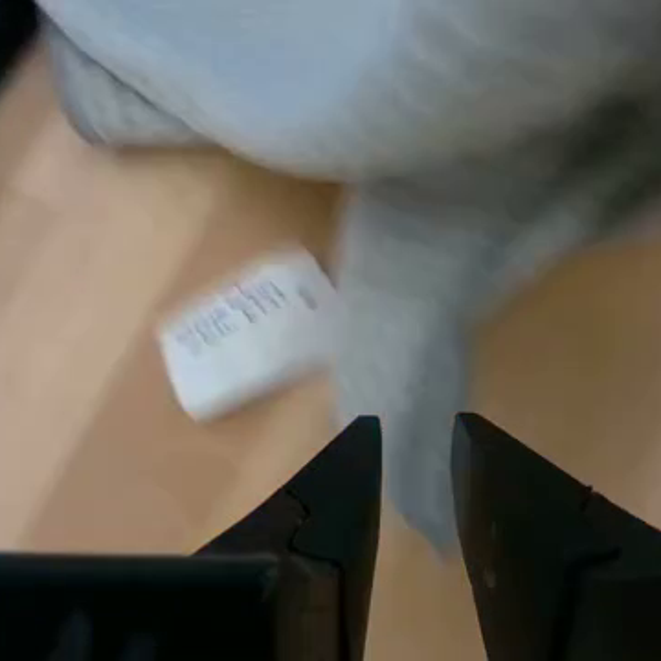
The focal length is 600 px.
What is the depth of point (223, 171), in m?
0.182
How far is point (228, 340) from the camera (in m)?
0.164
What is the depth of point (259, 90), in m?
0.168
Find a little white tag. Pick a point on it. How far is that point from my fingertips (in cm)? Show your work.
Where the fingertips would meet: pixel (418, 440), depth ≈ 11.0 cm
Little white tag: pixel (245, 331), depth ≈ 16.4 cm
Forward = object depth - fingertip depth = 16.4 - 11.0 = 5.4 cm
Right of the fingertips ≈ -4.3 cm
Down from the fingertips ≈ -2.1 cm
Distance = √(forward² + right² + down²) = √(5.4² + (-4.3)² + (-2.1)²) = 7.2 cm
